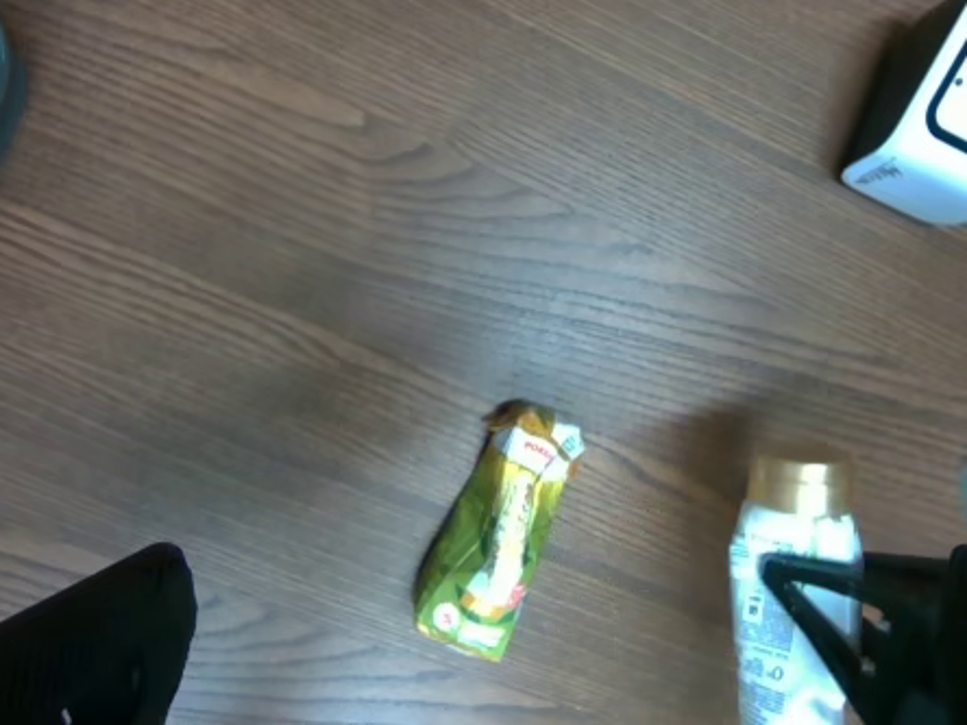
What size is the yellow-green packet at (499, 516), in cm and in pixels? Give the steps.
Real span ≈ 13.6 cm
Endpoints: (450, 644), (541, 408)
Span in pixels = √((541 − 450)² + (644 − 408)²) = 253 px
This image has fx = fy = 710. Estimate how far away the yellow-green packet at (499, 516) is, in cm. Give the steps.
Depth = focal length × real span / span in pixels = 710 × 13.6 / 253 = 38.2 cm
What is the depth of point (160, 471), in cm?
38.9
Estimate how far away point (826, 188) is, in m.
0.457
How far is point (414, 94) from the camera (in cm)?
40.7
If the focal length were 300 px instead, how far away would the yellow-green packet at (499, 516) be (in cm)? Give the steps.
Depth = focal length × real span / span in pixels = 300 × 13.6 / 253 = 16.1 cm
